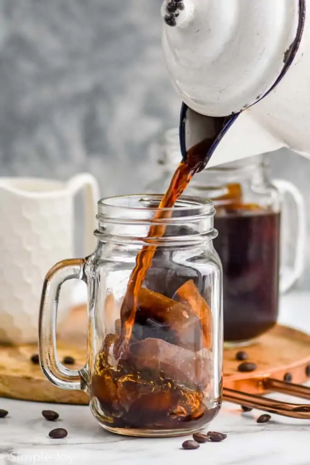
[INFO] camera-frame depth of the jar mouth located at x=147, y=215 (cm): 66.1
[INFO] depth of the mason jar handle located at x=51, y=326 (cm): 68.8
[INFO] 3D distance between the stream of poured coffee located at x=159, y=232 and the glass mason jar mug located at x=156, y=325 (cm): 5.2
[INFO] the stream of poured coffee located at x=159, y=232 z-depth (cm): 66.2
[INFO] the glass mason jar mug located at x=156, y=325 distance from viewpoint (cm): 65.1
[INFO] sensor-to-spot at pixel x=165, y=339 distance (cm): 65.1
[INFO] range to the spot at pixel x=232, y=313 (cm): 79.7
